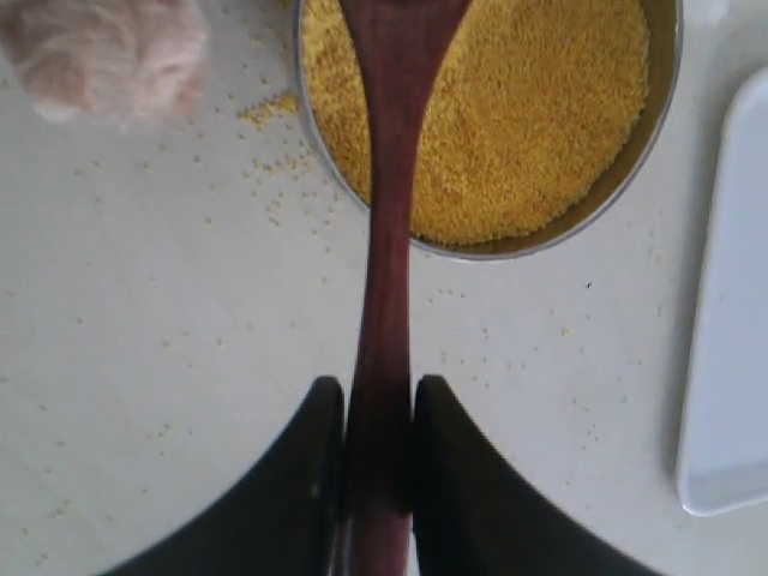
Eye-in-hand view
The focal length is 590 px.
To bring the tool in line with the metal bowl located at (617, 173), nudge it right.
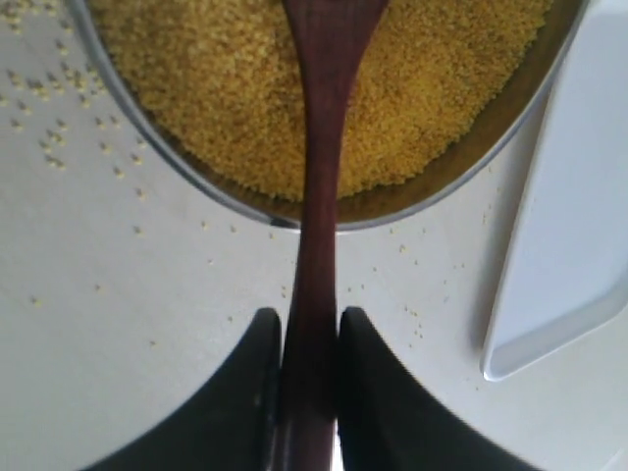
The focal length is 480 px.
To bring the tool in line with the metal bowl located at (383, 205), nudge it right.
